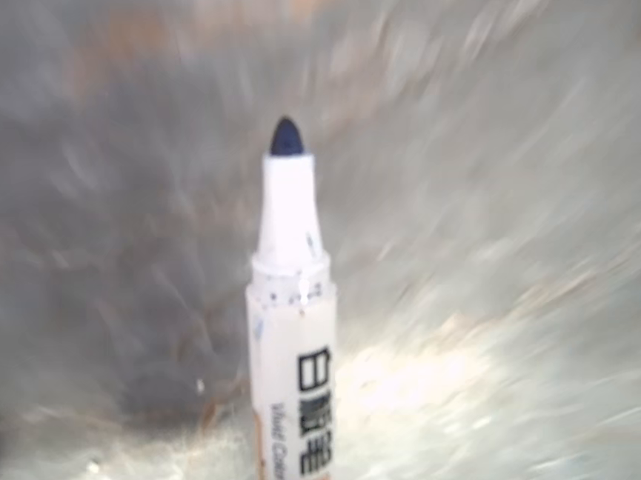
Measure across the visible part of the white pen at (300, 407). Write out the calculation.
Physical span ≈ 1.2 cm
Endpoints: (253, 409), (332, 407)
Span in pixels = √((332 - 253)² + (409 - 407)²) = 79 px
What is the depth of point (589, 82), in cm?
13.2
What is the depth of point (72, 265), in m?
0.120
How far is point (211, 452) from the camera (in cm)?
13.4
